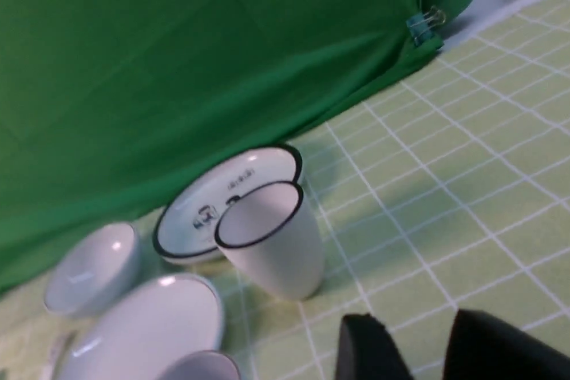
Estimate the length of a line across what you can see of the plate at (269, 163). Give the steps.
Real size ≈ 19.3 cm
Opposite edges: (164, 258), (286, 144)
Size in the image = √((286 - 164)² + (258 - 144)²) = 167 px
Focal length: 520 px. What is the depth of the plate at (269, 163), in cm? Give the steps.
Depth = focal length × real size / size in the image = 520 × 19.3 / 167 = 60.1 cm
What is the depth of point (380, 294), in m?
0.376
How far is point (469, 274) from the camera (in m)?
0.347
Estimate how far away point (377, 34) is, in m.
0.600
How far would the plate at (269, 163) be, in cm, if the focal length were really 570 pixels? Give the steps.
Depth = focal length × real size / size in the image = 570 × 19.3 / 167 = 65.9 cm
